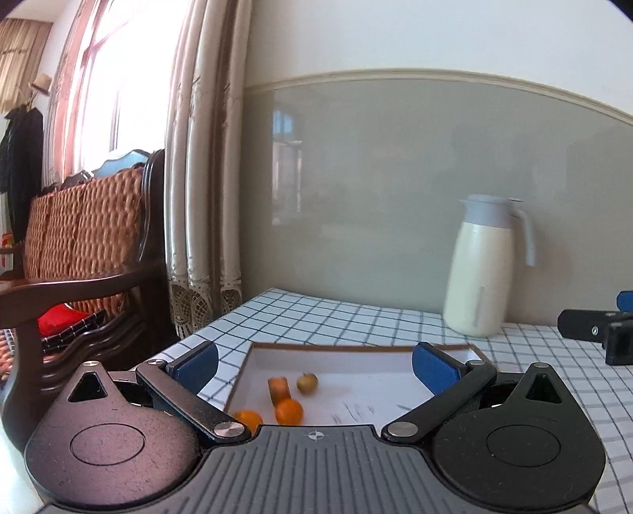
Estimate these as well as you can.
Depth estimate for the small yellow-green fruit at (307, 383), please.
It's 13.9 inches away.
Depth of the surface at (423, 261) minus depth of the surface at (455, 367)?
By about 21.1 inches.
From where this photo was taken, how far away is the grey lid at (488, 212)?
The depth is 18.5 inches.
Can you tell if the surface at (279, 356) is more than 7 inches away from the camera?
yes
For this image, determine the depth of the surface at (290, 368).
I'd estimate 15.7 inches.
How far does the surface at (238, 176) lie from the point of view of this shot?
Maybe 27.6 inches.
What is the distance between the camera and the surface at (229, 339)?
I'd say 19.3 inches.
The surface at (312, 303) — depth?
Somewhere near 27.0 inches.
